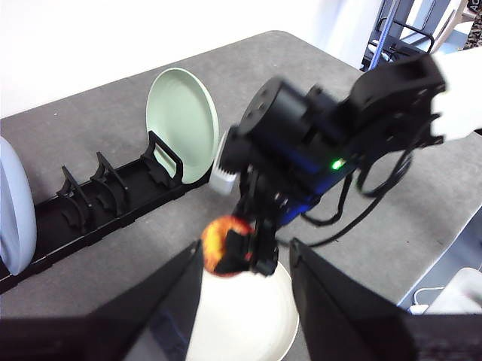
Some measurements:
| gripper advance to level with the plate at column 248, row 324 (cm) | 26.4 |
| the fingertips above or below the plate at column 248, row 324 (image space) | above |
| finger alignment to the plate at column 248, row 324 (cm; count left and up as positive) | (-0.3, -28.4) |
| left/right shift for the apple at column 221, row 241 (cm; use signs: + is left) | 2.6 |
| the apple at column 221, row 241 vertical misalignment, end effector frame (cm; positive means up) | -11.1 |
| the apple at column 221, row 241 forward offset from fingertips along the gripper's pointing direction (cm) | 19.4 |
